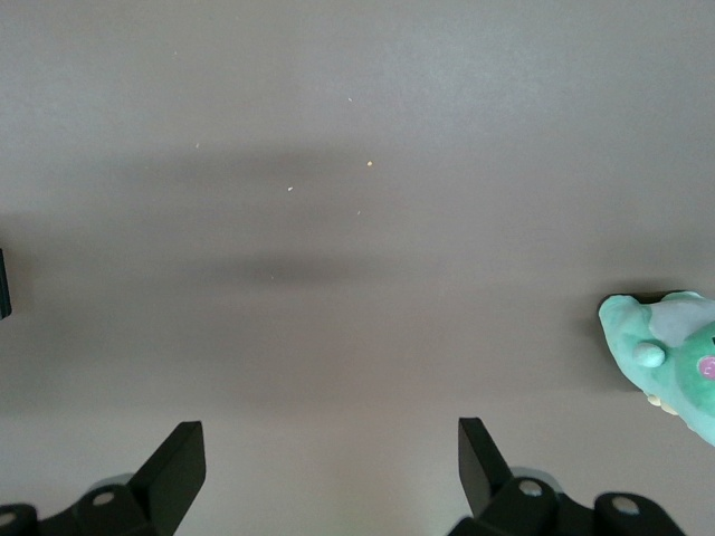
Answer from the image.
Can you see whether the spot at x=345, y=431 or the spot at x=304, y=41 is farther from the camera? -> Between the spot at x=345, y=431 and the spot at x=304, y=41, the object deeper in the scene is the spot at x=345, y=431.
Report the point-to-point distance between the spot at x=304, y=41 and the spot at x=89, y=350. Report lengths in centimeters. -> The 3D distance between the spot at x=304, y=41 and the spot at x=89, y=350 comes to 41.5 cm.
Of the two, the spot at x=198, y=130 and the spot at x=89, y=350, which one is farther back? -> Measured from the camera, the farther of the spot at x=198, y=130 and the spot at x=89, y=350 is the spot at x=89, y=350.
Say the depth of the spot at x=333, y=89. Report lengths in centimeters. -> From where the picture was taken, the spot at x=333, y=89 is about 39.8 cm away.
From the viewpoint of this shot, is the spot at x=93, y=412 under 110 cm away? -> yes
